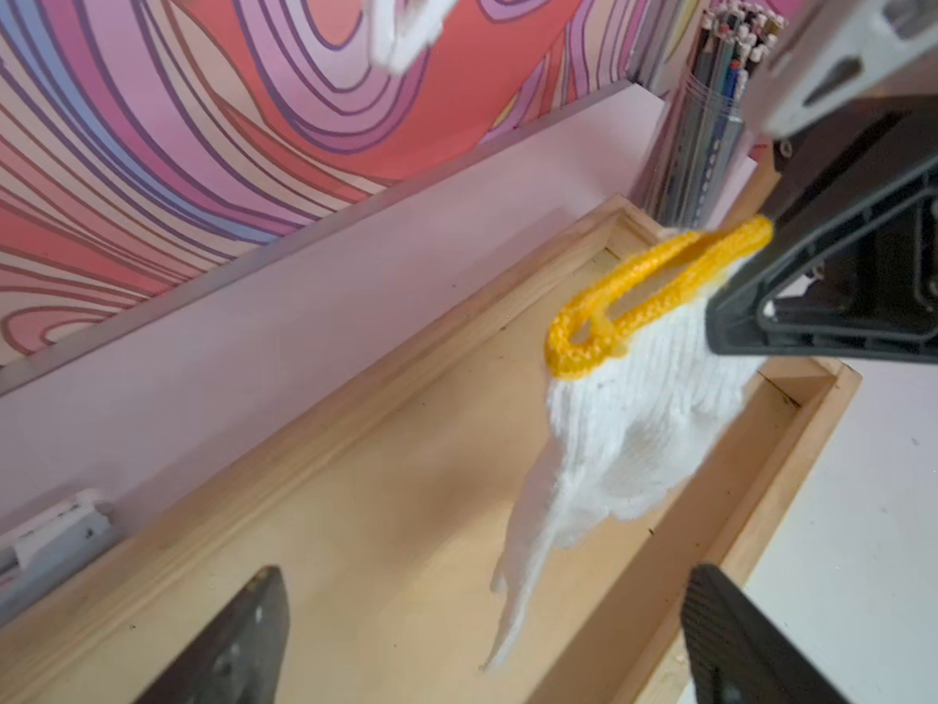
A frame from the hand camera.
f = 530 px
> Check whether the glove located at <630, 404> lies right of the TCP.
Yep
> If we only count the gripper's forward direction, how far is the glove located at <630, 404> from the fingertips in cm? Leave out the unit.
6.5
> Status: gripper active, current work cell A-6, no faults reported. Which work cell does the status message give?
Work cell A-6
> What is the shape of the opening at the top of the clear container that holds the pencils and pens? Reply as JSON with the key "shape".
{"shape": "round"}
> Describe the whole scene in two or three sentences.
A black gripper holds a piece of white knitted fabric with a yellow edge above a shallow wooden tray. Behind the tray are a pale panel and a colourful backdrop with swirling pink, red and purple lines. A clear container full of pencils and pens stands near the far corner.
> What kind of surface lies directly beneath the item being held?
It is the light wooden base of a shallow tray with raised edges.
